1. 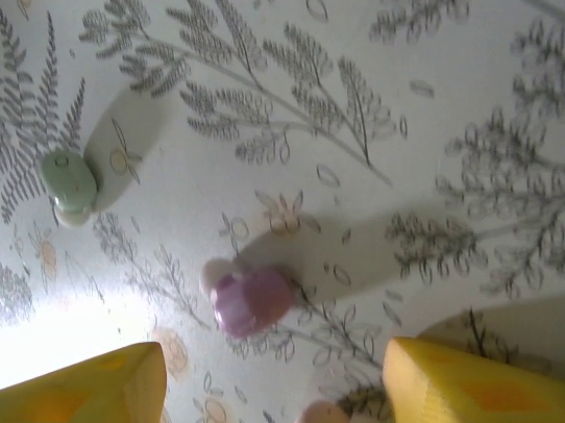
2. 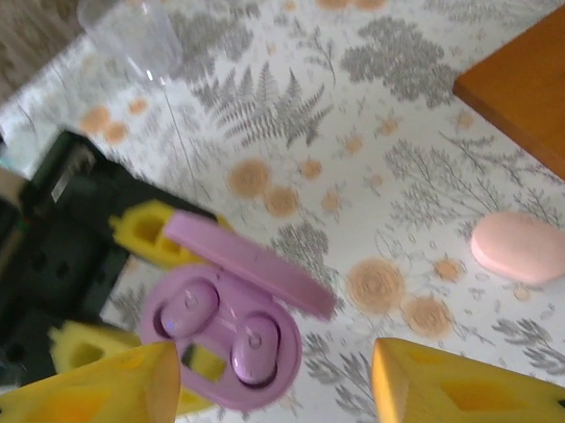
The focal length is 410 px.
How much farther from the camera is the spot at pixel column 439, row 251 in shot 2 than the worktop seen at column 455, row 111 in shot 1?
0.229 m
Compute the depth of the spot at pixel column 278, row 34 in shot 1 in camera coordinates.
0.093 m
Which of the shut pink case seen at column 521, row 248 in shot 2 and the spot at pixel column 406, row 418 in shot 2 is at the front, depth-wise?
The spot at pixel column 406, row 418 in shot 2
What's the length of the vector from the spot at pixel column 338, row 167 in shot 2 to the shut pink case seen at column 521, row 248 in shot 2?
0.152 m
